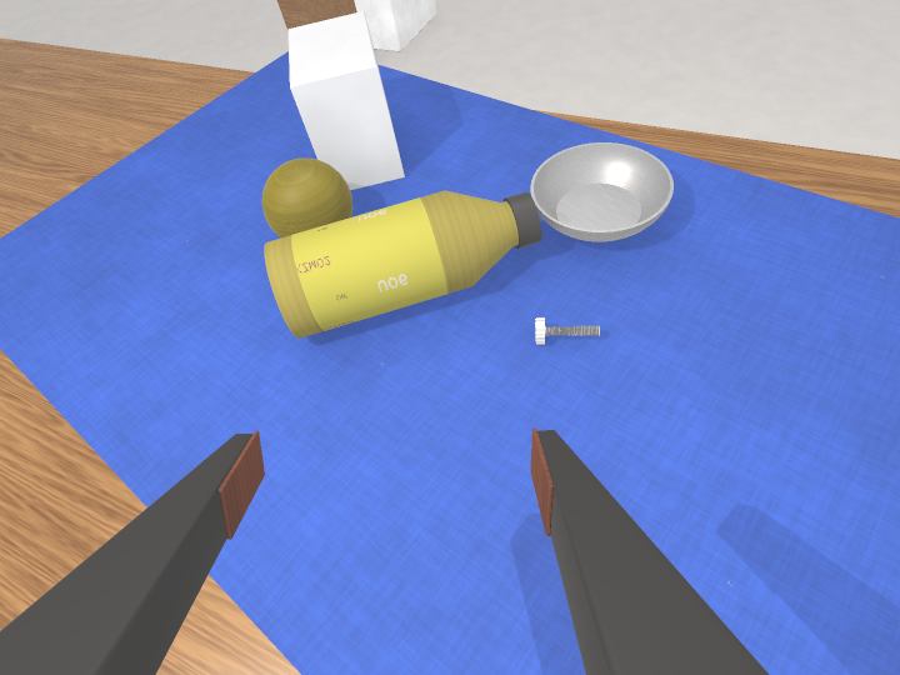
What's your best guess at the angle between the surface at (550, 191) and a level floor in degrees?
45
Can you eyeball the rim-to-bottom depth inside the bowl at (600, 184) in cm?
2.0
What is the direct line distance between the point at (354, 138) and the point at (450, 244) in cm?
13.6
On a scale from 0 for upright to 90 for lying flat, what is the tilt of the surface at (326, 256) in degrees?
65
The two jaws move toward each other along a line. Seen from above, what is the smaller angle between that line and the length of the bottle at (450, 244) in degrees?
15
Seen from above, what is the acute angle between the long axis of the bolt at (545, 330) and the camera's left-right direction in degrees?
6
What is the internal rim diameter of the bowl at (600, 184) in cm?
8.0
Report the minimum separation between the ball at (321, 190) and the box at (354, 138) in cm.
1.5
